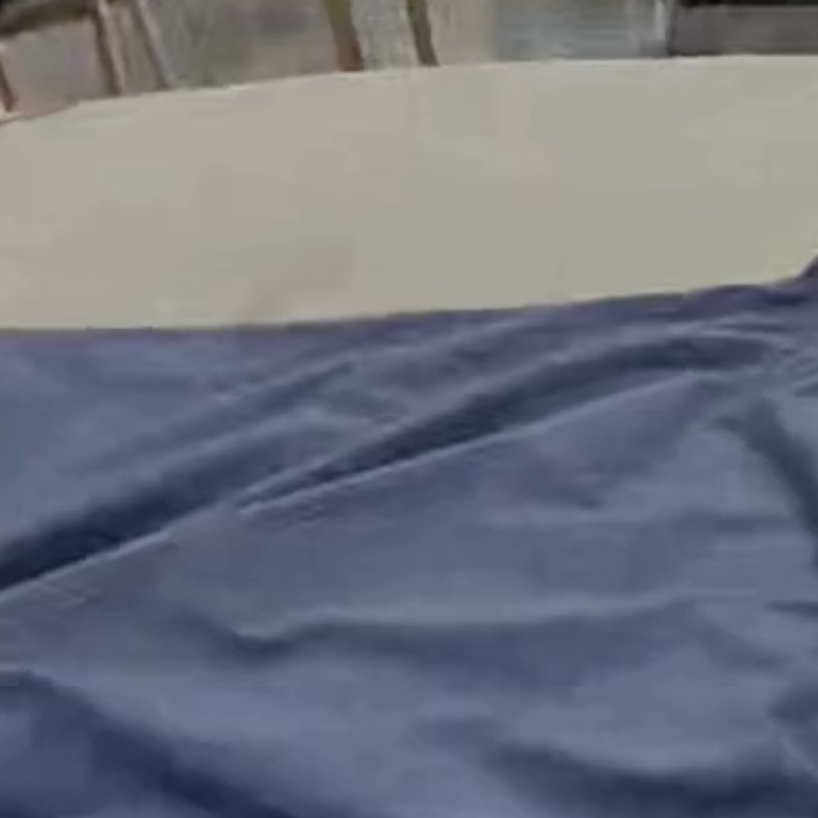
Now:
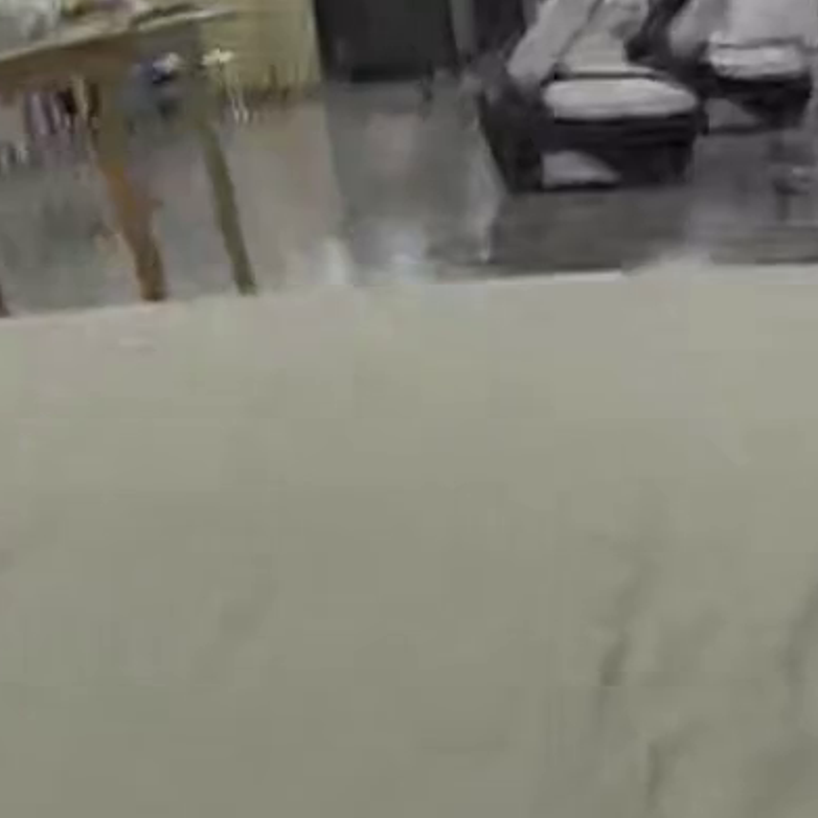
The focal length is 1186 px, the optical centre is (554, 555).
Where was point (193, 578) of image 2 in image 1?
[528, 280]
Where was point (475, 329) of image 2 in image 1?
[737, 94]
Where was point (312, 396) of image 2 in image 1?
[595, 141]
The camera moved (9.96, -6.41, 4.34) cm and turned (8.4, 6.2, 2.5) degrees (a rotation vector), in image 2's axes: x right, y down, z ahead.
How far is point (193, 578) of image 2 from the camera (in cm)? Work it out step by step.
In image 1: (528, 280)
Lens distortion: too large to triangulate
Depth ≈ 59.3 cm
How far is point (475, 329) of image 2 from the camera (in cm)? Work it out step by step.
In image 1: (737, 94)
Lens distortion: too large to triangulate
Depth ≈ 95.9 cm
